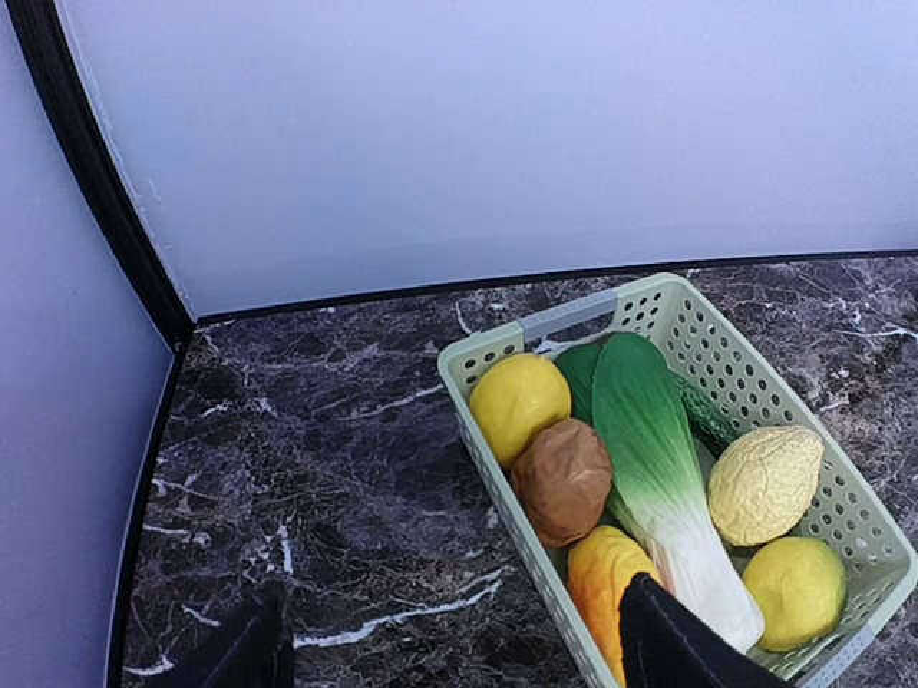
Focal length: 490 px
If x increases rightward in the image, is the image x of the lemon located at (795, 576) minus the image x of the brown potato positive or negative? positive
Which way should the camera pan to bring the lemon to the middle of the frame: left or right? right
